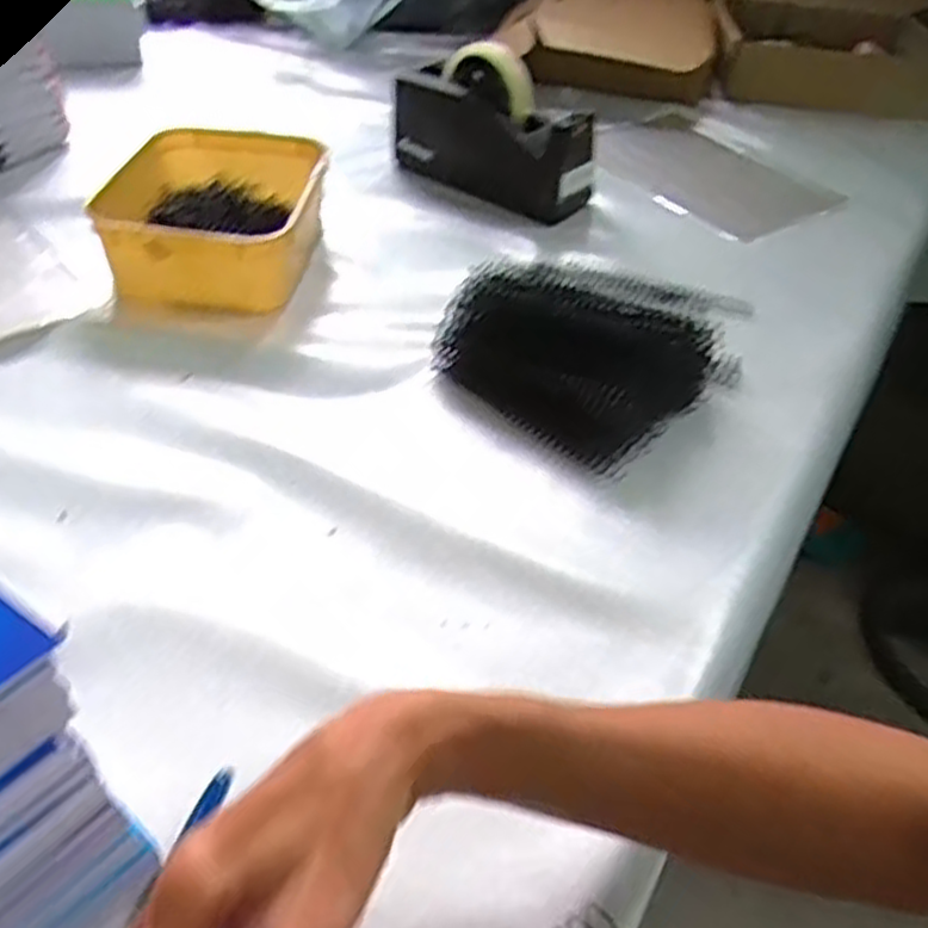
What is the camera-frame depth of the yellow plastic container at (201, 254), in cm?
71.0
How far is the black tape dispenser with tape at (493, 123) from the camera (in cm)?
81.8
